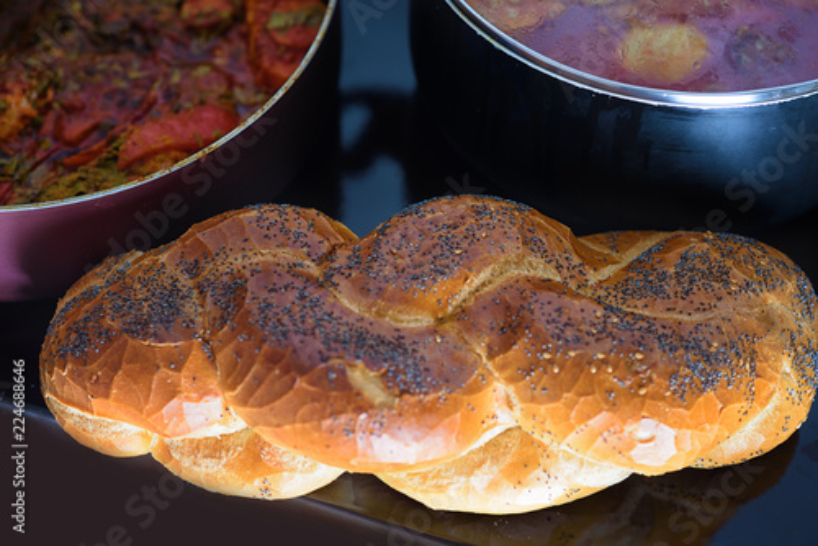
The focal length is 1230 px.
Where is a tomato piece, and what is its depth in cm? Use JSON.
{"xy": [177, 133], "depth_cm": 55.5}
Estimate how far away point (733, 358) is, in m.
0.47
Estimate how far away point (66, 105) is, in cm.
57.6
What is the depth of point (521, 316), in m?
0.46
